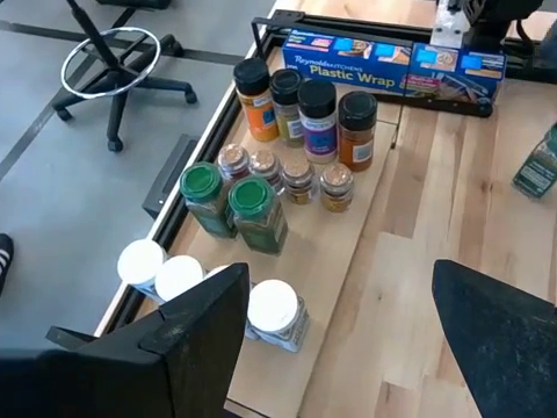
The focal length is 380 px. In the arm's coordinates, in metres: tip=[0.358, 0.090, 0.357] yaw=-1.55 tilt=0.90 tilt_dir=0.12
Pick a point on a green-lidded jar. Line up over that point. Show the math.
Green-lidded jar: pixel (203, 189)
Going straight down, the gripper lands at: (351, 396)
Offset right in the image ≈ -0.138 m
Offset up in the image ≈ 0.179 m
Image right, in the arm's axes = (cos(yaw), sin(yaw)) = (cos(-1.55), sin(-1.55)) = (0.021, -1.000)
Image up, in the arm's axes = (-sin(yaw), cos(yaw)) = (1.000, 0.021)
Move = offset right · image right + offset up · image up = -0.138 · (0.021, -1.000) + 0.179 · (1.000, 0.021) = (0.176, 0.142) m
New position = tip + move = (0.358, 0.090) + (0.176, 0.142) = (0.534, 0.232) m
Distance to move = √(0.176² + 0.142²) = 0.226 m
Lined up to begin with (within 0.02 m)? 0.226 ≥ 0.02, so no
